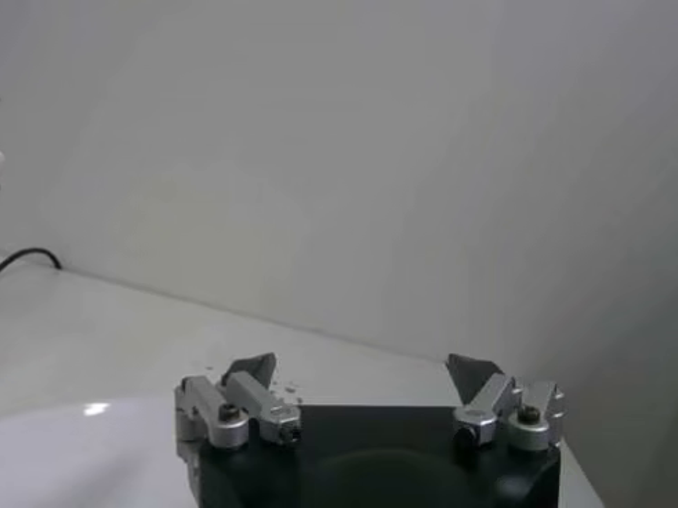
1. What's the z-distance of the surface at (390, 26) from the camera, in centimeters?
Around 50.6 centimeters
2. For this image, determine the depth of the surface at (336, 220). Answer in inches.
Around 22.0 inches
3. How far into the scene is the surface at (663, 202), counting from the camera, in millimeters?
Around 511 millimeters
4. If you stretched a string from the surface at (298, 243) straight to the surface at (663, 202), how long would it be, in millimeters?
Around 428 millimeters
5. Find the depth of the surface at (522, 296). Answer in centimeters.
Around 55.2 centimeters
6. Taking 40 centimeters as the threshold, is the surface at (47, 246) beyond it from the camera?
Yes
